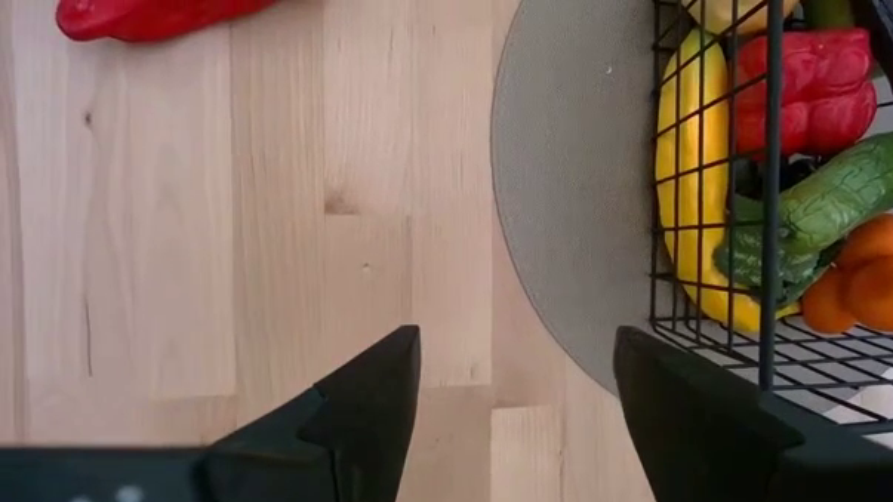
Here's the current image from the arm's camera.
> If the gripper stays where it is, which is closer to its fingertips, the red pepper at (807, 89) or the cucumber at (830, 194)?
cucumber
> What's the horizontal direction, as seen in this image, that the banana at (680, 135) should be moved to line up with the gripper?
left
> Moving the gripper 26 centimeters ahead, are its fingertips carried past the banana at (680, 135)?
Yes
